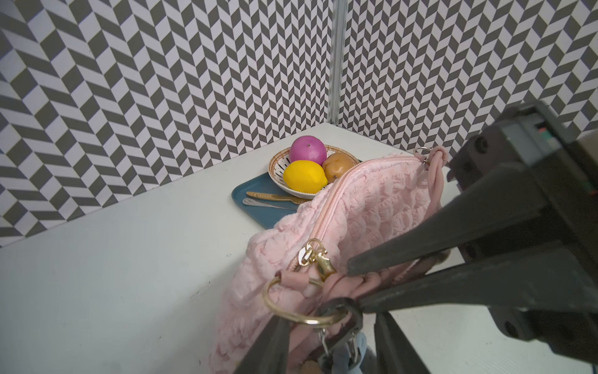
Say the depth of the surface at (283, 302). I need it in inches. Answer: Approx. 4.1 inches
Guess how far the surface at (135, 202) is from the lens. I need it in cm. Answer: Approx. 39.1 centimetres
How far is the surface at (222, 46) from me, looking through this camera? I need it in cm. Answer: Approx. 43.2 centimetres
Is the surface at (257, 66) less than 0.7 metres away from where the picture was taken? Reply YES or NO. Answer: YES
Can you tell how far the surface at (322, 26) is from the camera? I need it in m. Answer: Approx. 0.599 metres
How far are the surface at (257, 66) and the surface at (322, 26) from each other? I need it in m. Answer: Approx. 0.249 metres
